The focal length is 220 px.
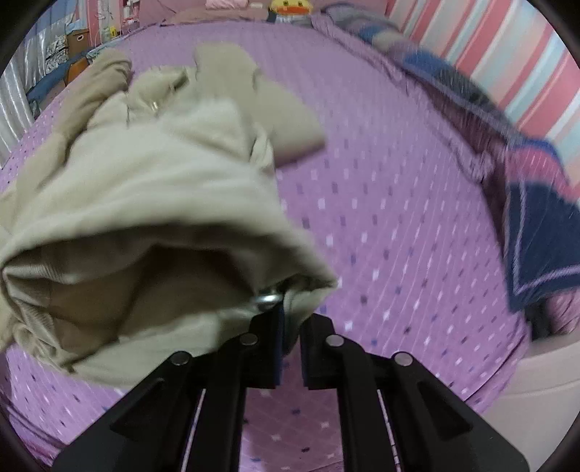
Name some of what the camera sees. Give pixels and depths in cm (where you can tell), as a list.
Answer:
- jacket (163, 189)
- yellow plush toy (290, 7)
- pink striped wall (508, 61)
- small metal snap (268, 299): 10.2 cm

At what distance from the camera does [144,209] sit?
0.063 metres

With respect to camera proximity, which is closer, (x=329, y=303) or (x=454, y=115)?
(x=329, y=303)

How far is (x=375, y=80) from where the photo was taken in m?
0.571

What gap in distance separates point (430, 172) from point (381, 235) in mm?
230

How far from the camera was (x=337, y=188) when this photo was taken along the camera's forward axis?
302mm

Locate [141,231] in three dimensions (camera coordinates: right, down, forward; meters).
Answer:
(-0.054, -0.003, 0.068)

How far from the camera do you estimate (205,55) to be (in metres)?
0.307

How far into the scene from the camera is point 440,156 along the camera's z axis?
42.2 centimetres

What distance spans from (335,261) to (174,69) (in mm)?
475

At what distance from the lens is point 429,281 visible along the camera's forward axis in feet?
0.859

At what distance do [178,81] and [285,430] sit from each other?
51.2cm

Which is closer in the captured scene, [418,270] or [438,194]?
[418,270]

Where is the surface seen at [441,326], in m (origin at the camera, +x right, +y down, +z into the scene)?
(0.204, 0.119, 0.234)

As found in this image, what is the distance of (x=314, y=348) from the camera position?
2.91 inches

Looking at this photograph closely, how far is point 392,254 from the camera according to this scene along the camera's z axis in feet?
0.889

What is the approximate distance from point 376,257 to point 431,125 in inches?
20.16

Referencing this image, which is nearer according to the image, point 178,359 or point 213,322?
point 178,359
